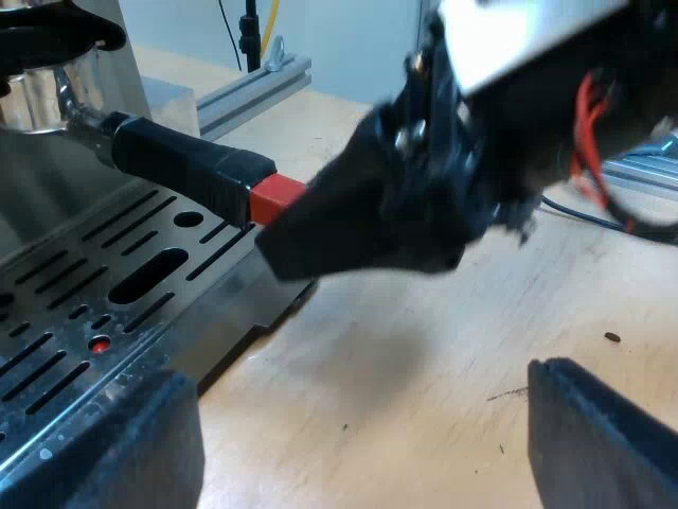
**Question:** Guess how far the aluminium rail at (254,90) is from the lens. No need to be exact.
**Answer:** 26 inches.

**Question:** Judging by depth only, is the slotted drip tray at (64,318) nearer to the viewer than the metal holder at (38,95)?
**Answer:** No.

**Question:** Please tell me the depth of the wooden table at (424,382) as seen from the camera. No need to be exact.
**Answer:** 15 inches.

